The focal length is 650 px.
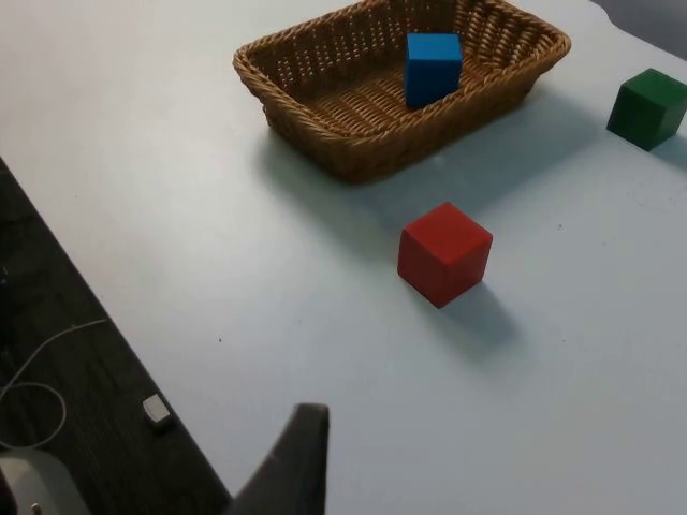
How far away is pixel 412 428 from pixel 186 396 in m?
0.15

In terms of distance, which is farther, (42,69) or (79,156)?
(42,69)

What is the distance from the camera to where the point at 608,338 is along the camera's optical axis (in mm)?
480

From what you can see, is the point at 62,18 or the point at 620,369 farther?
the point at 62,18

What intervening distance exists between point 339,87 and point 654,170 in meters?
0.32

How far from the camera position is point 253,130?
64.7cm

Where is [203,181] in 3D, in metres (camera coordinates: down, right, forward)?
(-0.086, -0.125, 0.592)

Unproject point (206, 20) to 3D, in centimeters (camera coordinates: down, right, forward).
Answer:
(-30.7, -16.3, 79.1)

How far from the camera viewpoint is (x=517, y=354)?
1.536ft

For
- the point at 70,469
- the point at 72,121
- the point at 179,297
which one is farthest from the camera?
the point at 70,469

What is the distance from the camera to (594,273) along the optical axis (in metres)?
0.52

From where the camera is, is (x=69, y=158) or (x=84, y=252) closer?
(x=84, y=252)

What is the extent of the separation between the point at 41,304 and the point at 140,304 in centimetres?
108.6

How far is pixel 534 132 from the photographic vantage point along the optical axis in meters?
0.65

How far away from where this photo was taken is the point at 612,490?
402 mm

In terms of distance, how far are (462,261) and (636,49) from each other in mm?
462

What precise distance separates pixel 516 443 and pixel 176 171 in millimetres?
379

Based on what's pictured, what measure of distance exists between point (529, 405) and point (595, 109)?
375mm

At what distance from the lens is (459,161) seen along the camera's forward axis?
24.35 inches

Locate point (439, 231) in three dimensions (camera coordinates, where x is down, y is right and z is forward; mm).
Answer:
(-33, 72, 481)

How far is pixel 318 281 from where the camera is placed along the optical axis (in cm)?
51.3

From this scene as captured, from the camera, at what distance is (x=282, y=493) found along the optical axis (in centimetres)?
8.0

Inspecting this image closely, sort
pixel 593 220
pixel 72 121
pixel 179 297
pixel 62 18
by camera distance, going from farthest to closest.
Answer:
pixel 62 18, pixel 72 121, pixel 593 220, pixel 179 297
